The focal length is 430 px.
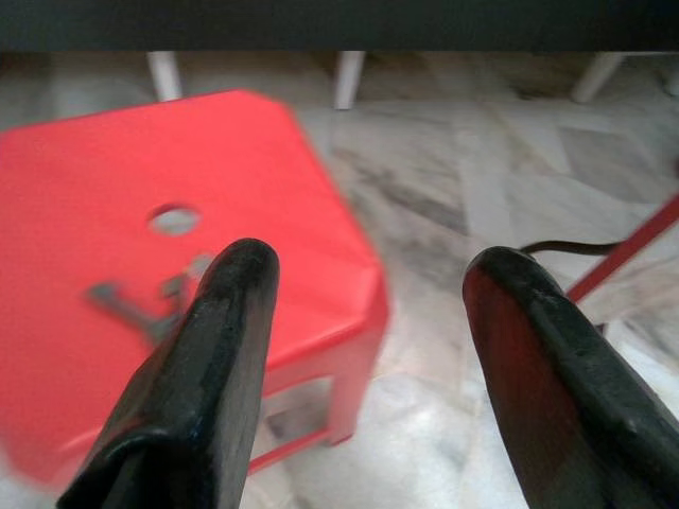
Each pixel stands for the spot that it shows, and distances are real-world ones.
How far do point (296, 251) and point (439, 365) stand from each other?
537 millimetres

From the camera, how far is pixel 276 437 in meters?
0.67

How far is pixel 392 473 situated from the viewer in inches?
26.35

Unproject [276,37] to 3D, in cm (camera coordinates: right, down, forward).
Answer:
(-12.4, -40.8, 80.9)

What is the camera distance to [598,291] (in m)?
0.45

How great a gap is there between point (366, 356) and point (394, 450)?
403mm

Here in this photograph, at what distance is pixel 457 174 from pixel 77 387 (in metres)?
0.93

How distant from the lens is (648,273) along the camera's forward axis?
1.460ft

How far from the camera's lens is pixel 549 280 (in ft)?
0.27

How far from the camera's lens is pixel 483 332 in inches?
3.71

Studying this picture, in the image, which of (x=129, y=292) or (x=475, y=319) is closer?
(x=475, y=319)

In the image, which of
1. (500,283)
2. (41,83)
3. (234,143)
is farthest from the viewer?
(41,83)

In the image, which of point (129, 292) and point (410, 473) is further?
point (410, 473)

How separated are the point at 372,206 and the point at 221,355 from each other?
89.2 cm

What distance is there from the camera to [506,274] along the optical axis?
87 millimetres

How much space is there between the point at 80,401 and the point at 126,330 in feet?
0.15

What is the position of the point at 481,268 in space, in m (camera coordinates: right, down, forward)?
(0.031, 0.003, 0.097)

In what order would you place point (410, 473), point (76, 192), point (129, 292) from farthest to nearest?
point (410, 473)
point (76, 192)
point (129, 292)

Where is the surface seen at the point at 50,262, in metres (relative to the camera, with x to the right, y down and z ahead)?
(-0.198, 0.005, 0.293)

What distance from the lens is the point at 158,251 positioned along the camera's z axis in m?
0.31

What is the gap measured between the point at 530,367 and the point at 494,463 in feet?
2.43

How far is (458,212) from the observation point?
97.0cm

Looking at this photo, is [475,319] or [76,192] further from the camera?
[76,192]
